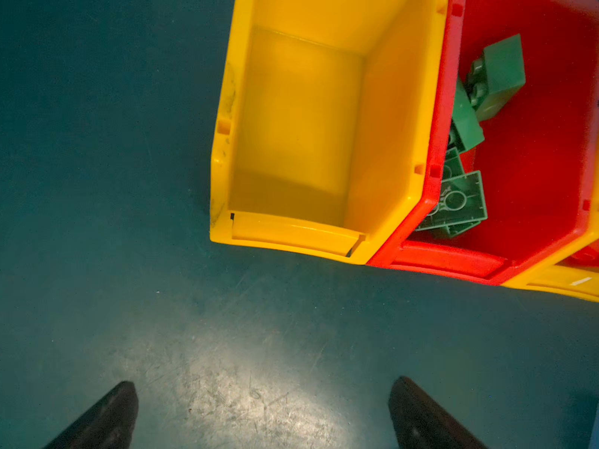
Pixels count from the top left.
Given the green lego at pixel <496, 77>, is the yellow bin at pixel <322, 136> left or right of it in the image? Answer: Left.
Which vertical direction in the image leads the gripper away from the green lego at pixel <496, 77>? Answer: Down.
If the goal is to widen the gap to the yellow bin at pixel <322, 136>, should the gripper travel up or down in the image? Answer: Down.
